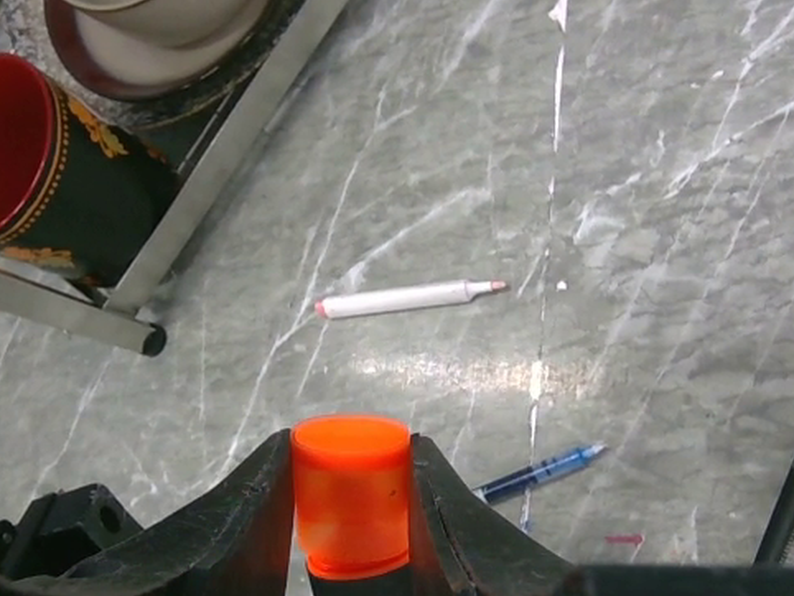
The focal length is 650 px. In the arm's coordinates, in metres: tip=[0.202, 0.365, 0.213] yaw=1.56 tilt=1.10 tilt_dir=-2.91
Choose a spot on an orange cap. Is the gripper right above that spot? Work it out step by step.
Orange cap: pixel (351, 461)
Spot straight below the gripper: (350, 456)
Offset right in the picture ≈ 0.007 m
Offset up in the picture ≈ -0.002 m
Picture right, in the arm's axes = (cos(yaw), sin(yaw)) = (cos(1.56), sin(1.56)) = (0.011, 1.000)
Picture up, in the arm's axes = (-sin(yaw), cos(yaw)) = (-1.000, 0.011)
Move = offset right × picture right + offset up × picture up = 0.007 × (0.011, 1.000) + (-0.002) × (-1.000, 0.011) = (0.002, 0.007) m
Target = tip + move = (0.202, 0.365) + (0.002, 0.007) = (0.204, 0.372) m
Distance to move = √(0.002² + 0.007²) = 0.007 m
Lined up (within 0.02 m)? 0.007 < 0.02, so yes
